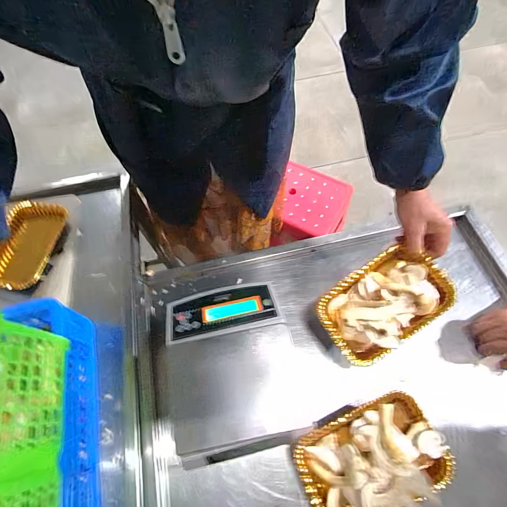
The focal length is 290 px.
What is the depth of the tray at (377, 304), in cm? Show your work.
Endpoints: (332, 341), (436, 264)
True span ≈ 19.7 cm
Apparent span = √((436 - 332)² + (341 - 264)²) = 129 px
Distance = focal length · true span / apparent span = 290 · 19.7 / 129 = 44.3 cm
